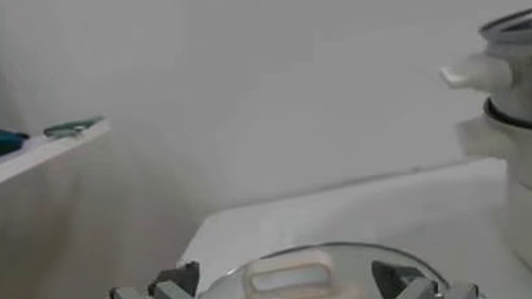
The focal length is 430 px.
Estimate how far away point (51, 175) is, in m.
0.841
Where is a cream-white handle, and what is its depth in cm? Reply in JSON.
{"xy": [482, 73], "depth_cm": 34.6}
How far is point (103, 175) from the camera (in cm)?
81.7
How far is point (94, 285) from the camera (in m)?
0.897
